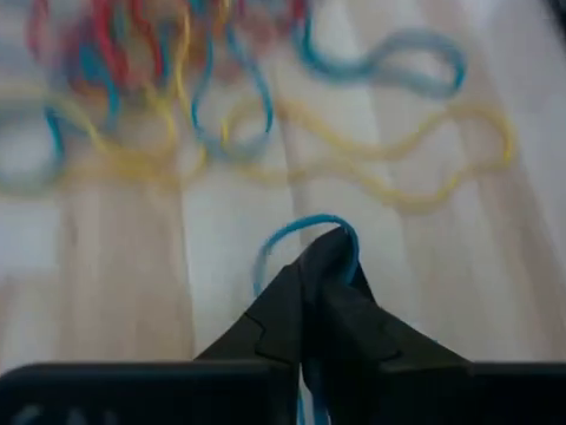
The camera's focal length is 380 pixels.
what is distance between the surface at <243, 283> and the surface at <557, 146>
Answer in centimeters. A rough figure will do. Answer in a sentence.
Taking depth into account, the surface at <243, 283> and the surface at <557, 146> are 18 centimetres apart.

If you measured from the camera, how much farther would the surface at <554, 338> be than the surface at <96, 189>? Answer in centimeters. A rough figure will do. Answer in a sentence.
The depth of the surface at <554, 338> minus the depth of the surface at <96, 189> comes out to 3 centimetres.

Which is farther out, the surface at <343, 224> or the surface at <133, 341>? Answer in a sentence.
Of the pair the surface at <343, 224> and the surface at <133, 341>, the one farther out is the surface at <343, 224>.

Length of the straight line joining the surface at <96, 189> and the surface at <428, 40>? Answer in centimeters. A rough figure will do. Answer in a sentence.
From the surface at <96, 189> to the surface at <428, 40> it is 18 centimetres.

What's the z-distance of the surface at <557, 146> from the camera? Answer in centimeters. A rough figure will do. Answer in a sentence.
Measured from the camera, the surface at <557, 146> is 21 centimetres away.

